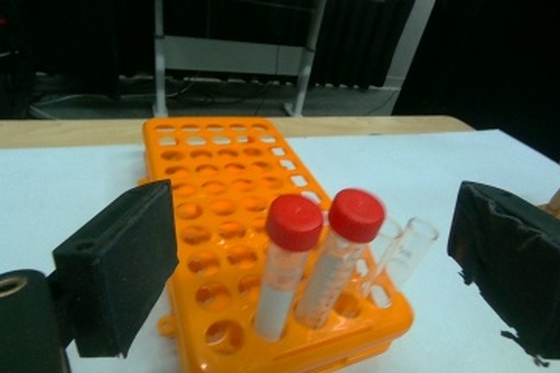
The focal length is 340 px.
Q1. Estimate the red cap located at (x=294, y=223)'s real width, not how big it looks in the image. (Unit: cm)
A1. 2.0 centimetres

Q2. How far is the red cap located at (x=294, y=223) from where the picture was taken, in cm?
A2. 11.9 centimetres

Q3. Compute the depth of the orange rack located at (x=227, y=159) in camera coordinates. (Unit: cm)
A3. 27.8 centimetres

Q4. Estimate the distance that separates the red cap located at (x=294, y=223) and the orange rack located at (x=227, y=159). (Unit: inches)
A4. 6.7 inches

